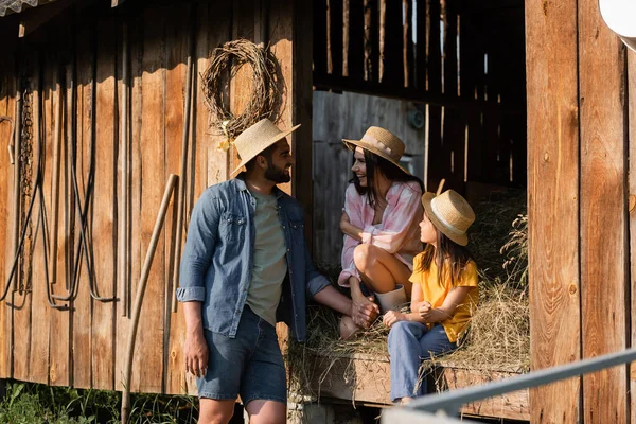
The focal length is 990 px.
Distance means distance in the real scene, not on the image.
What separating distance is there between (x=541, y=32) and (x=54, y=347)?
4.20m

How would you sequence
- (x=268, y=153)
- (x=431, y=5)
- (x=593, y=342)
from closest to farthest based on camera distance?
1. (x=593, y=342)
2. (x=268, y=153)
3. (x=431, y=5)

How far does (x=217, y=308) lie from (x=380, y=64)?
176 inches

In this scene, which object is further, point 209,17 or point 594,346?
point 209,17

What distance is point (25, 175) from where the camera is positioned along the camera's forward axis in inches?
288

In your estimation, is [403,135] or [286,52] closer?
[286,52]

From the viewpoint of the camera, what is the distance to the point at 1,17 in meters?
6.93

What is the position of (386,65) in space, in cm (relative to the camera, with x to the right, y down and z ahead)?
(62, -132, 888)

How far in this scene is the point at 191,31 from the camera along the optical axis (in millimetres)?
6152

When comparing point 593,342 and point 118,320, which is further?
point 118,320

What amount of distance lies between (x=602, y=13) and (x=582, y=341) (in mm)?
1379

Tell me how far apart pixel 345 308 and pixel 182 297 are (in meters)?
0.96

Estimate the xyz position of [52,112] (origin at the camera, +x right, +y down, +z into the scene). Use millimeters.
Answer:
(-1907, -712, 7078)

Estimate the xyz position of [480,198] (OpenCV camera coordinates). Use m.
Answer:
(1.46, -0.12, 8.84)

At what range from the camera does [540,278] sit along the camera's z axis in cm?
437

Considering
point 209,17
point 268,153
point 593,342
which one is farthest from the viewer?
point 209,17

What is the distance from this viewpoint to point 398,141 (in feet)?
19.2

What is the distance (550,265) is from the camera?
4324 mm

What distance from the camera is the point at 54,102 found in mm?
7043

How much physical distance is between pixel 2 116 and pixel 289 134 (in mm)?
3046

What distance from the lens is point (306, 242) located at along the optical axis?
5754mm

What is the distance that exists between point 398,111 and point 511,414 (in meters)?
10.7

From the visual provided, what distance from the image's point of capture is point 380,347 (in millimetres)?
5246
